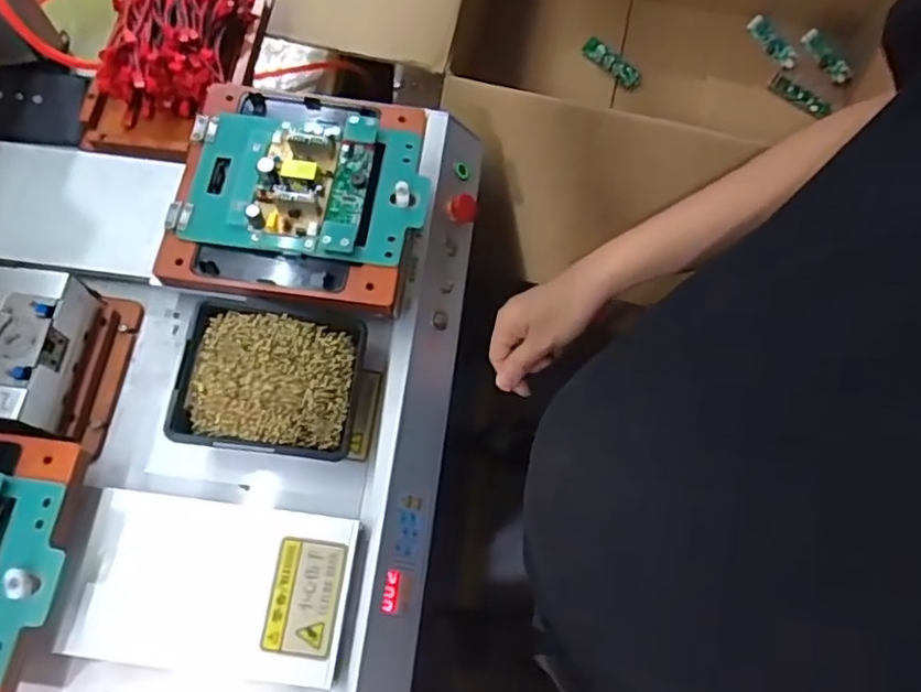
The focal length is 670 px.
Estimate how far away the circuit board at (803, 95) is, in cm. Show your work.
Endpoints: (771, 79), (827, 115)
Actual span ≈ 10.2 cm
Span in the image = √((827 - 771)² + (115 - 79)²) = 67 px
Distance from the camera = focal length × actual span / span in the image = 670 × 10.2 / 67 = 102.0 cm
